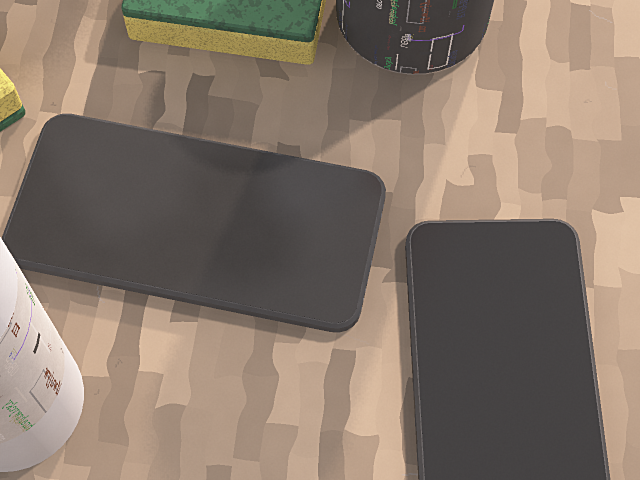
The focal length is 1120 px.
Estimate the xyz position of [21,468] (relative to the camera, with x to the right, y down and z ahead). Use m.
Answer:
(-0.120, 0.092, 0.449)

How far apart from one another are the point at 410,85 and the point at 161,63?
0.389 ft

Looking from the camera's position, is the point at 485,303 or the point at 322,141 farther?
the point at 322,141

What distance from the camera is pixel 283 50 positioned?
52.2 centimetres

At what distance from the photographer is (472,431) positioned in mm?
450

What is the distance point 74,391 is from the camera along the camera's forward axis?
1.461 ft

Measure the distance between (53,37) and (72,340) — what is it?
0.156 meters

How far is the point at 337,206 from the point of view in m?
0.492

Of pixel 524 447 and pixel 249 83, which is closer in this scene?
pixel 524 447

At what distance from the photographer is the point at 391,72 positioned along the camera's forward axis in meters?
0.531

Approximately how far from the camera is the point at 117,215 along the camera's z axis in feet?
1.605

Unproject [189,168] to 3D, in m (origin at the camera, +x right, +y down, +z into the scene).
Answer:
(-0.058, -0.032, 0.499)

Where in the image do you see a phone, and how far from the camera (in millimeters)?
(198,221), 488 millimeters

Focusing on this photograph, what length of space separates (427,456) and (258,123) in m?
0.173

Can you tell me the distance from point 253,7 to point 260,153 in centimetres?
7.0

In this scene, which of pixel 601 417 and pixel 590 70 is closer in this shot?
pixel 601 417

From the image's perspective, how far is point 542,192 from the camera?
1.654 ft

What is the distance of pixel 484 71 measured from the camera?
53.1 cm
